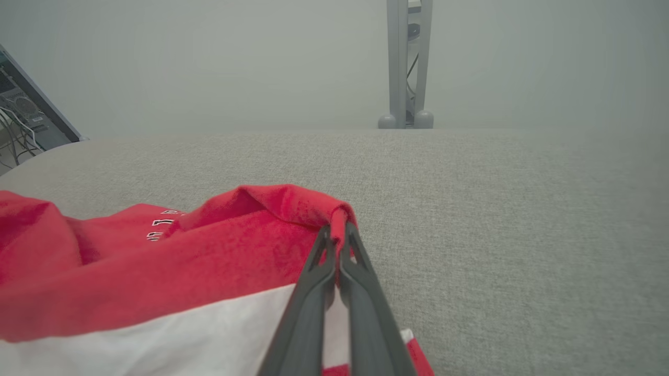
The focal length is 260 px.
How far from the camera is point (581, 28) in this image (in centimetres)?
38.2

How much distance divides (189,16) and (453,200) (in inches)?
24.17

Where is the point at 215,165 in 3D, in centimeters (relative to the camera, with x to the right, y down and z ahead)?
(-12.7, -4.5, 27.3)

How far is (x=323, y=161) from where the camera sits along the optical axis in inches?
9.84

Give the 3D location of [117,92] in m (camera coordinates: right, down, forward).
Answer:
(-0.576, -0.307, 0.663)

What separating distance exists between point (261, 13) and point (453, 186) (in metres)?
0.493

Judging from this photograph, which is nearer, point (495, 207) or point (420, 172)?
point (495, 207)

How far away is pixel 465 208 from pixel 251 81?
553mm

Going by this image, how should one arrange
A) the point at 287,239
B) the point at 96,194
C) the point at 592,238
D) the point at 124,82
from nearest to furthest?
1. the point at 287,239
2. the point at 592,238
3. the point at 96,194
4. the point at 124,82

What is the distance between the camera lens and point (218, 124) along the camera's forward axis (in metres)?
0.667

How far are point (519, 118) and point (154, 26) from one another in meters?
0.775

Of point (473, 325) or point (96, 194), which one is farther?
point (96, 194)

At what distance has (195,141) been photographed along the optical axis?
34.5 centimetres

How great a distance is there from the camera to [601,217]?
0.160 m

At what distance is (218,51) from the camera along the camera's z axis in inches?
21.08

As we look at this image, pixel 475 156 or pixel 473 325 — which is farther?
pixel 475 156

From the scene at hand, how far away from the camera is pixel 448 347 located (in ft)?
0.394

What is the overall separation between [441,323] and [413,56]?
497 mm

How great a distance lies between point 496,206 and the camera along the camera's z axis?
178 mm

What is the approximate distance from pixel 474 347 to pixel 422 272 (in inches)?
1.73

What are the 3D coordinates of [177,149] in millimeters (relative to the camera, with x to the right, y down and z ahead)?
(-201, -75, 327)

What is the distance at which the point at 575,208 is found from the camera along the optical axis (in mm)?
168

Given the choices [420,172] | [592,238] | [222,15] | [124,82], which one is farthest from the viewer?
[124,82]
